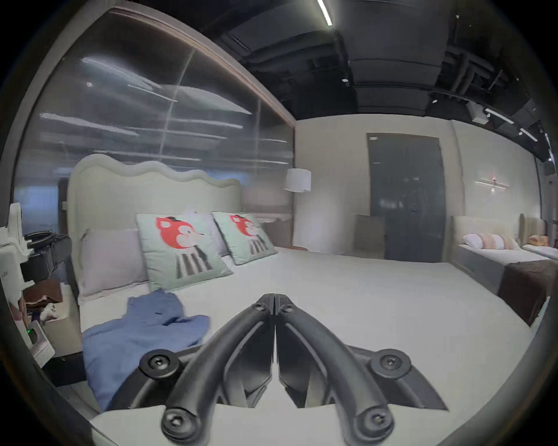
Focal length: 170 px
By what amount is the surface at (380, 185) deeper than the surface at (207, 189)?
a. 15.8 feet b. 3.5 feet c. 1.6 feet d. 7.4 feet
b. 3.5 feet
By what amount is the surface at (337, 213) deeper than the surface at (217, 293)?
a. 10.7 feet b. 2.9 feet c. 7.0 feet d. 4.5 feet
c. 7.0 feet
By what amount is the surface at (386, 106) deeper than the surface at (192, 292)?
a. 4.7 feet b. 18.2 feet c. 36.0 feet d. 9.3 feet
a. 4.7 feet
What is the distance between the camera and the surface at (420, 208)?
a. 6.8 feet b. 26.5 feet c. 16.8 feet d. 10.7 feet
a. 6.8 feet
